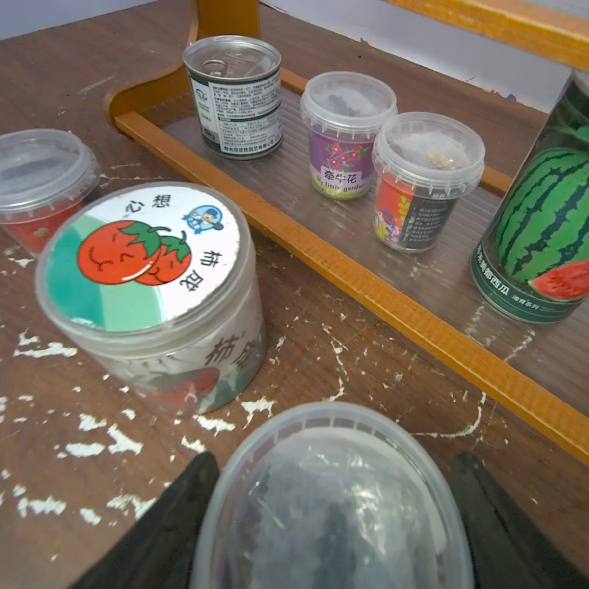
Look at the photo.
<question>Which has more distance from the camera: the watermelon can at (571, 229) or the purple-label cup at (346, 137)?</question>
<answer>purple-label cup</answer>
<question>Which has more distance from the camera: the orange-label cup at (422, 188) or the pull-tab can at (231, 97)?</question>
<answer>pull-tab can</answer>
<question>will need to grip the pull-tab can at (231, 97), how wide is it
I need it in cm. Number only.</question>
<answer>6.6</answer>
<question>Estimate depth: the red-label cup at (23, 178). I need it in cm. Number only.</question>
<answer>19.3</answer>
